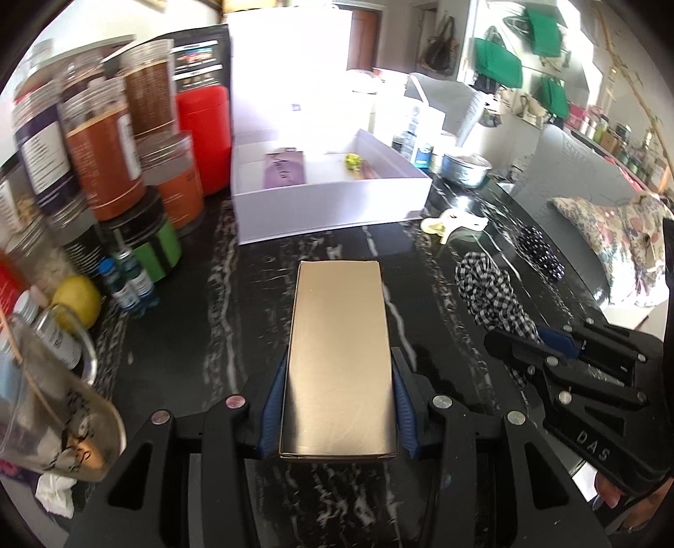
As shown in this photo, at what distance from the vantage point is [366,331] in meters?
0.12

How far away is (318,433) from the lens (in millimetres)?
86

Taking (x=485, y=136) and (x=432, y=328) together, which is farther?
(x=485, y=136)

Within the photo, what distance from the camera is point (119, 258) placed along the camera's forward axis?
0.15 m

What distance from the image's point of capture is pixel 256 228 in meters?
0.25

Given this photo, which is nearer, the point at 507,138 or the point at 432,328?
the point at 432,328

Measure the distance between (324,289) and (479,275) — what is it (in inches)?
3.91

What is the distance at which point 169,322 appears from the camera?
0.619 feet

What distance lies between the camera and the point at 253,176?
356 mm

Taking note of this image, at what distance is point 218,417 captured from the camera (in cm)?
6.9

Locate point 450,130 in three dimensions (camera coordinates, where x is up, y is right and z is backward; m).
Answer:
(0.468, 0.345, -0.621)

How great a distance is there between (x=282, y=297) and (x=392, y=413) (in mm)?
148

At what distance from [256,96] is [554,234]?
0.70 m

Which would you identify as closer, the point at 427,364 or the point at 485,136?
the point at 427,364

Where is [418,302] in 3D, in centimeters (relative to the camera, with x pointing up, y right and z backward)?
(-1.6, 7.5, -22.5)

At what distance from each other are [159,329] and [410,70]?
3463 millimetres

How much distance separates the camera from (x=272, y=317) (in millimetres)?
204
